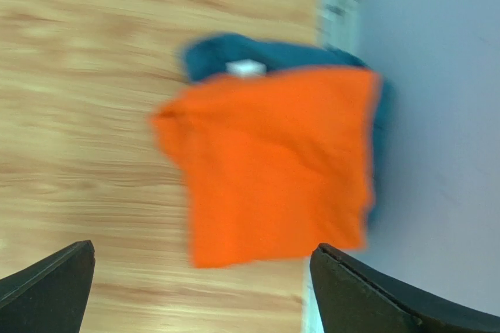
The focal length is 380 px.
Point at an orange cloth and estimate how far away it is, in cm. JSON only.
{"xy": [265, 135], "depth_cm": 42.3}
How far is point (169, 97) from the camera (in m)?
0.45
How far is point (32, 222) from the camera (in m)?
0.41
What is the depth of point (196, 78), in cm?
44.5
